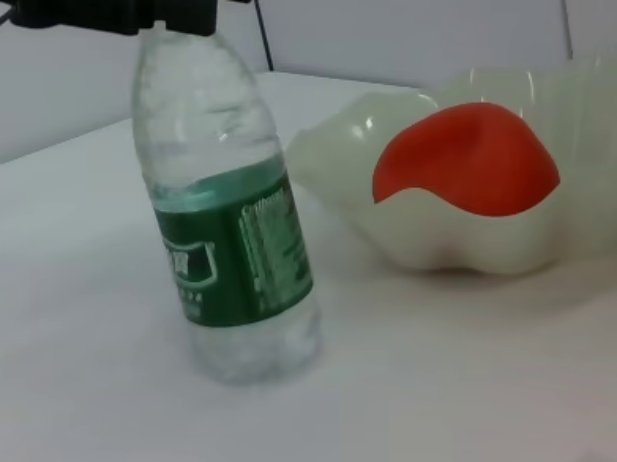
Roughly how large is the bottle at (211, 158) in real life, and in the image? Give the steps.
Real span ≈ 14.9 cm
Edge pixels: (177, 34), (271, 377)
Span in the image = √((271 - 177)² + (377 - 34)²) = 356 px
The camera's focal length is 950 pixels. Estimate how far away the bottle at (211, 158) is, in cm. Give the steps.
Distance from the camera = focal length × real span / span in the image = 950 × 14.9 / 356 = 39.8 cm
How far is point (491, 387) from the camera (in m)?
0.36
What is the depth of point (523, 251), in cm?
42.0
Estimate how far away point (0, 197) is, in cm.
78.1
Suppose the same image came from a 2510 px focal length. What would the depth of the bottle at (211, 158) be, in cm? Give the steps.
Distance from the camera = focal length × real span / span in the image = 2510 × 14.9 / 356 = 105.1 cm
